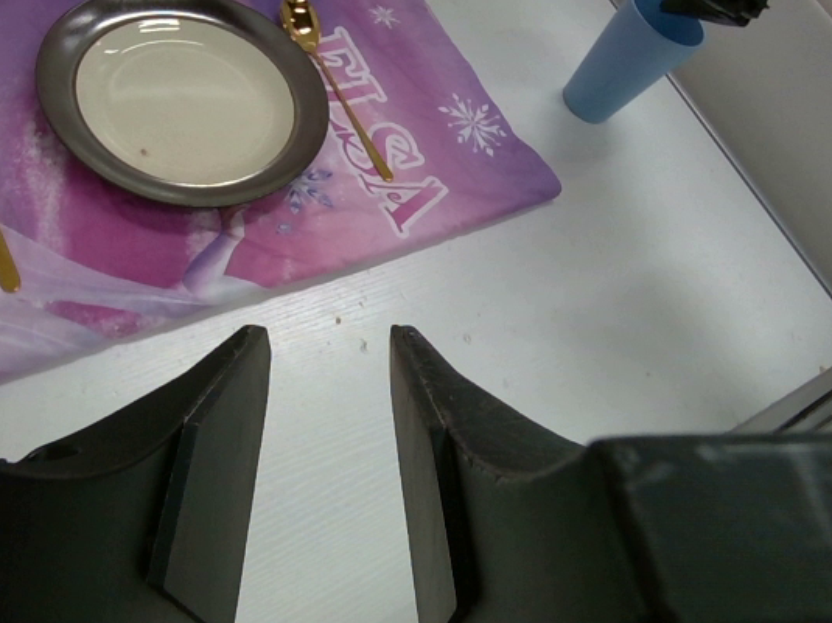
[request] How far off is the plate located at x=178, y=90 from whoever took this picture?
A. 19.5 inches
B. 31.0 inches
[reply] A. 19.5 inches
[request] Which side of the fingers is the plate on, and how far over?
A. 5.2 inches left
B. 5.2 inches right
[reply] A. 5.2 inches left
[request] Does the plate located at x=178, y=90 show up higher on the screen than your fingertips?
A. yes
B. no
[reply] A. yes
